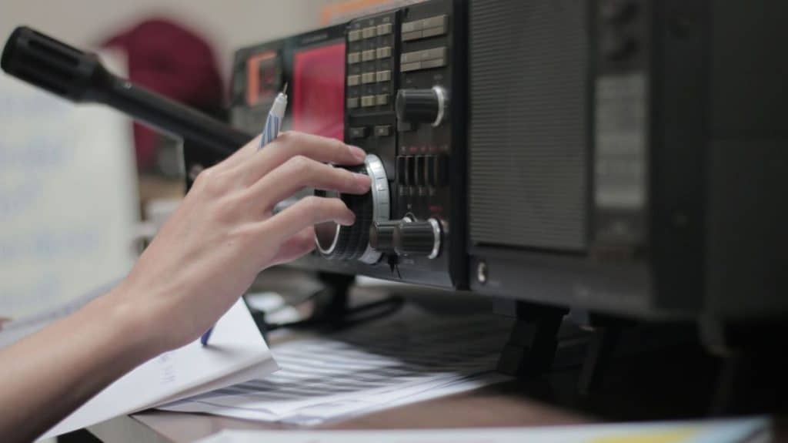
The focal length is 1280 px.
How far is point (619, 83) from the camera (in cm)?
54.0
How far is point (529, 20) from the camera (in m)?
0.59
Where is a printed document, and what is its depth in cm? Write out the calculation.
Location: (365, 369)
Edge pixels: (165, 409), (505, 338)
Span in the image = sqrt((505 - 165)^2 + (409 - 338)^2) = 347 px
Actual span ≈ 18.8 cm
Depth = focal length * actual span / span in the image = 1280 * 18.8 / 347 = 69.3 cm
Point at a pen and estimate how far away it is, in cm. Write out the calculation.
Location: (263, 142)
Edge pixels: (204, 345), (285, 85)
Span in the image = sqrt((285 - 204)^2 + (345 - 85)^2) = 272 px
Actual span ≈ 14.5 cm
Depth = focal length * actual span / span in the image = 1280 * 14.5 / 272 = 68.2 cm
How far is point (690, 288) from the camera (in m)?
0.53
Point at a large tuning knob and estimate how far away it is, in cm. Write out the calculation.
Location: (364, 218)
Edge pixels: (337, 260), (382, 163)
Span in the image = sqrt((382 - 337)^2 + (260 - 163)^2) = 107 px
Actual span ≈ 5.7 cm
Depth = focal length * actual span / span in the image = 1280 * 5.7 / 107 = 68.2 cm
